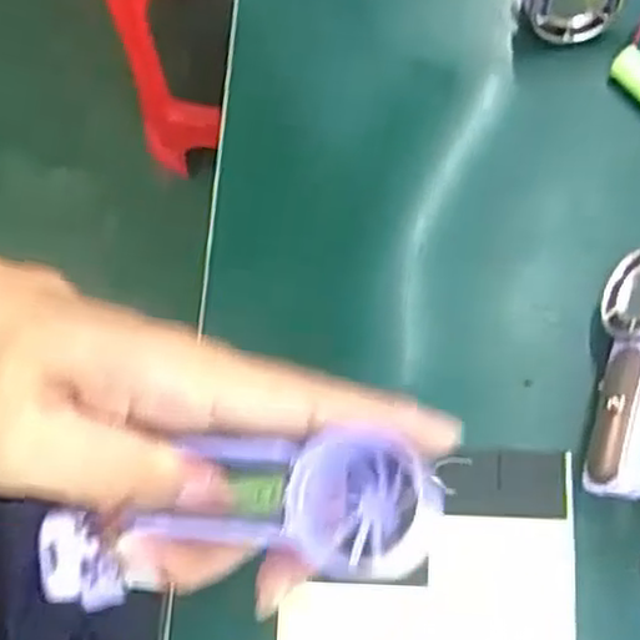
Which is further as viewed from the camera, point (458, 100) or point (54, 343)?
point (458, 100)

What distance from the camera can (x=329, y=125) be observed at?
37.9cm

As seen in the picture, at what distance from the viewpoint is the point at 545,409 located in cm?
33.0

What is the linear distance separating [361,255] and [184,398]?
0.13 metres

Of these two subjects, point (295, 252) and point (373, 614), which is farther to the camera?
point (295, 252)

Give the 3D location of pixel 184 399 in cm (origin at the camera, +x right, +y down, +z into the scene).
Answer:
(-3.9, 2.3, 25.5)

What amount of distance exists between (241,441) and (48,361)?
60mm

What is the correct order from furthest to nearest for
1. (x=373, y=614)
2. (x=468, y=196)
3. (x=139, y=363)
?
(x=468, y=196) > (x=373, y=614) > (x=139, y=363)

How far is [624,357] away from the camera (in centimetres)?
30.9

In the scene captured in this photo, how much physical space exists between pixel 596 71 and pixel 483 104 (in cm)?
5.3

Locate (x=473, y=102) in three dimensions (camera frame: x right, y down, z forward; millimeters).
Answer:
(66, -93, 367)

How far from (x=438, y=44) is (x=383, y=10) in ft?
0.10

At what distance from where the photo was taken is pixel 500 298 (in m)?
0.34

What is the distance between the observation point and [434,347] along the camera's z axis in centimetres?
34.1

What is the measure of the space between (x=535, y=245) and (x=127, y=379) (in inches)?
7.02

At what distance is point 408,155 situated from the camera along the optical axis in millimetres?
364

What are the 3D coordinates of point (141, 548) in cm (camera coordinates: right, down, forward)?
(-5.4, 6.9, 26.9)

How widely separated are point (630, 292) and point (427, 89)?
12.5 cm

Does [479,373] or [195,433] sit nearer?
[195,433]

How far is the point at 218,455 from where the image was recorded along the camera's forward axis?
26.0 centimetres

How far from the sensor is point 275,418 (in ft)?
0.83

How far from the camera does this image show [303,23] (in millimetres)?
402

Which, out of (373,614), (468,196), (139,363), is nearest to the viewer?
(139,363)
